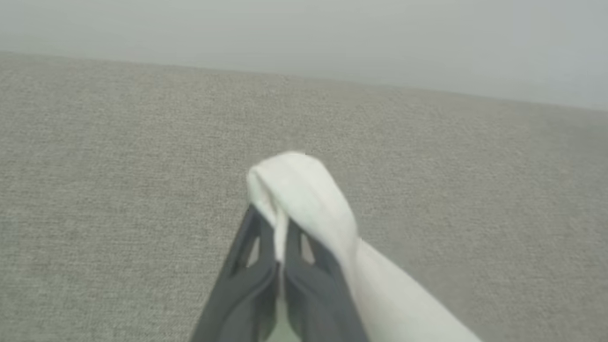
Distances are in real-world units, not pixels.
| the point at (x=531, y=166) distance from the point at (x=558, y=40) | 37 cm. |
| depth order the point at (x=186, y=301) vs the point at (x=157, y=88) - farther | The point at (x=157, y=88). |
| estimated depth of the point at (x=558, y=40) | 60 cm. |
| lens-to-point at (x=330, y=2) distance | 54 cm. |
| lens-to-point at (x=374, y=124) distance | 35 cm. |
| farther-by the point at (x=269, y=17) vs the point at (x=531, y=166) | 21 cm. |
